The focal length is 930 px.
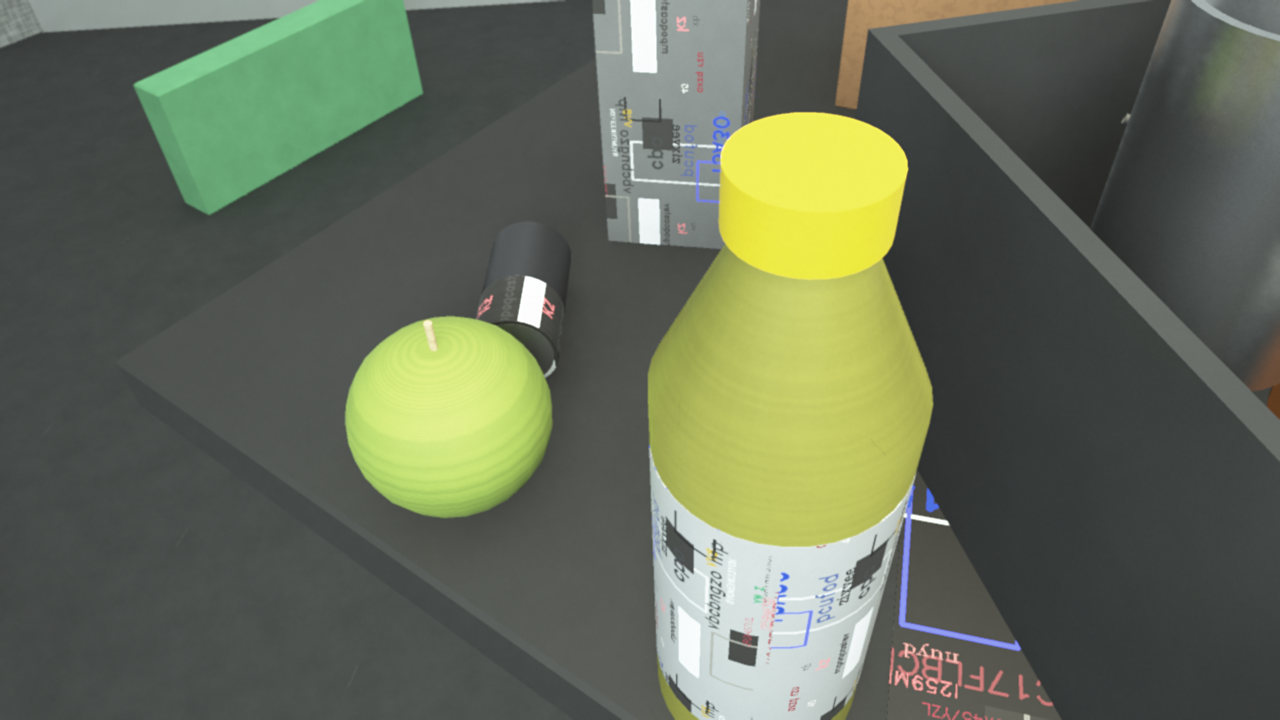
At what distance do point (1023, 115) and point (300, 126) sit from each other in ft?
6.196

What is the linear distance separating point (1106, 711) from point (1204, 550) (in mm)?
67

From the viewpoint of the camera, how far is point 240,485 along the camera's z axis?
1.362 metres

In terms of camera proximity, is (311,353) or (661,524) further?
(311,353)

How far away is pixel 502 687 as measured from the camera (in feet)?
3.684

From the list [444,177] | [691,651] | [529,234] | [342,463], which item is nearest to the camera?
[691,651]

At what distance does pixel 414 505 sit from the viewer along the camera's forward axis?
285 mm

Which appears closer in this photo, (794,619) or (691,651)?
(794,619)

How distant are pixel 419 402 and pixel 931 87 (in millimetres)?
174

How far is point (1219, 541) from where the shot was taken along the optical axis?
0.600 feet

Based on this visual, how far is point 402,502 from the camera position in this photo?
0.938 ft

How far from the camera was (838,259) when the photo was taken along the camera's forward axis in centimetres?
14.7

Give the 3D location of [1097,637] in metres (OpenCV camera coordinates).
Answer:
(0.114, 0.069, 0.230)

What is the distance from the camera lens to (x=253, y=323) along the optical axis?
385mm

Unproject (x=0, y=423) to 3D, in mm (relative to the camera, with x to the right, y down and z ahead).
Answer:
(-1015, 101, 1468)

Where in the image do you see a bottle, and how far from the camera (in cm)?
[784,429], 16.3 cm

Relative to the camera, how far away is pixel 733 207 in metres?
0.149

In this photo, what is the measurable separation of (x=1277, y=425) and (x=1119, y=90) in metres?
0.195
